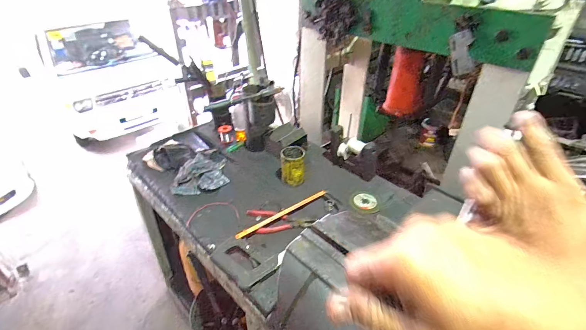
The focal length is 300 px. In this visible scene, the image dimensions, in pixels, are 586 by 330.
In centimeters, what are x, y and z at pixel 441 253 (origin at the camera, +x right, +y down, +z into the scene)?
(7.7, 4.6, 15.8)

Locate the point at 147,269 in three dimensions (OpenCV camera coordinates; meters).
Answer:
(-0.850, 0.608, 1.759)

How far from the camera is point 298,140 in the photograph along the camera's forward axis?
1128 millimetres

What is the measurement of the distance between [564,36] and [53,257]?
2.48 meters

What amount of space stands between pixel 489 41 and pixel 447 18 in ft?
0.40

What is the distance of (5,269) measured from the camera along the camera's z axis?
157.8cm

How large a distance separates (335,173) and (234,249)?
1.513ft

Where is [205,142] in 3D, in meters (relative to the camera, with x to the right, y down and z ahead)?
(-0.365, -0.095, 1.257)

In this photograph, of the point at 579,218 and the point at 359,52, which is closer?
the point at 579,218

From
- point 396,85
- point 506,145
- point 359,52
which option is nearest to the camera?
point 506,145

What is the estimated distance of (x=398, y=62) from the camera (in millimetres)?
1088

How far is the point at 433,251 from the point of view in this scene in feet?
0.53

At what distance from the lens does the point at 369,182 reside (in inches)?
40.21

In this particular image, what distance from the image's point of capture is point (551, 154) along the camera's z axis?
0.899ft

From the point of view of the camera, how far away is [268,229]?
827 mm

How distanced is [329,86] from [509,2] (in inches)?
33.20

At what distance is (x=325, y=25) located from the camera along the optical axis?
1057 millimetres

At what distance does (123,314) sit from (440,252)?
184.8cm

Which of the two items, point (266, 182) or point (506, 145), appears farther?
point (266, 182)

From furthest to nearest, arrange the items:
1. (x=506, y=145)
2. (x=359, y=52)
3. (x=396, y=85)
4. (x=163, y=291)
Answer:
1. (x=163, y=291)
2. (x=359, y=52)
3. (x=396, y=85)
4. (x=506, y=145)

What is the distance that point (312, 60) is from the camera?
1.26 meters

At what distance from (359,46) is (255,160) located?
0.76 metres

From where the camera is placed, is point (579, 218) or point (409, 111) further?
point (409, 111)
